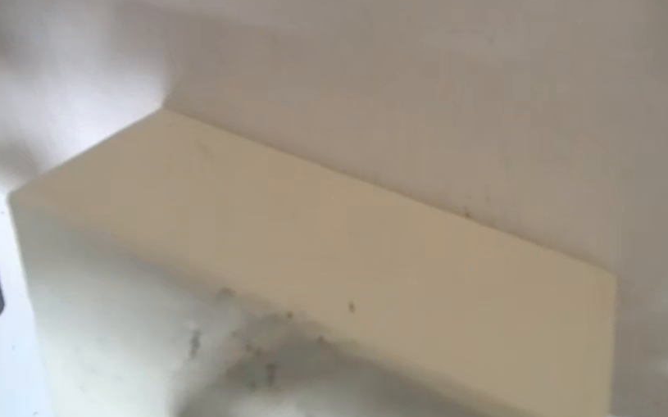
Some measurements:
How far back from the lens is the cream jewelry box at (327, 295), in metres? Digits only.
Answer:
0.079
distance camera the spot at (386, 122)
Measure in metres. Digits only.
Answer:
0.092
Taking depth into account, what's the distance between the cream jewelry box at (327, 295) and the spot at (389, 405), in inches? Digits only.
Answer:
0.6
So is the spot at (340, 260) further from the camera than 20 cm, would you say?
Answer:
No.
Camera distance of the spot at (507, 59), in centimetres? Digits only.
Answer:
7.9
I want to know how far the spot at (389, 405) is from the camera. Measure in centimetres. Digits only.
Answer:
7.4
